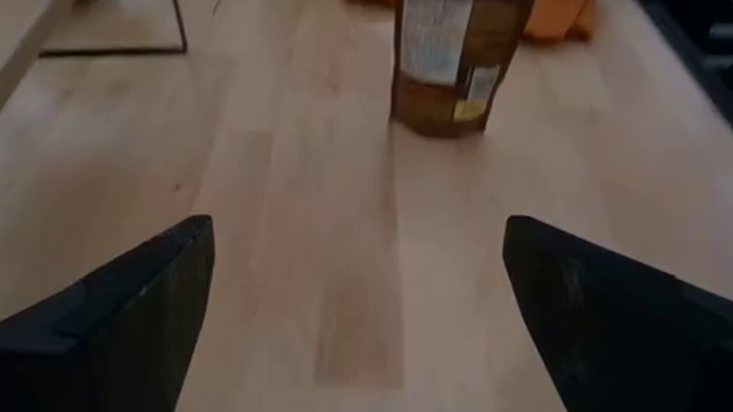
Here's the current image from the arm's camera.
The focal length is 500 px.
lateral delta fingertips to the brown pouch seen at column 452, row 47
Reply in plain English.
That's 7.5 centimeters to the right.

Quick check: fingertips to the brown pouch seen at column 452, row 47, along the approach axis, how far? Reply in plain English.
It's 22.1 centimeters.

Give the up/down error between the gripper's forward axis and the brown pouch seen at column 452, row 47, measured in the wrist camera view. Reply in plain English.
Move 1.0 centimeters up.

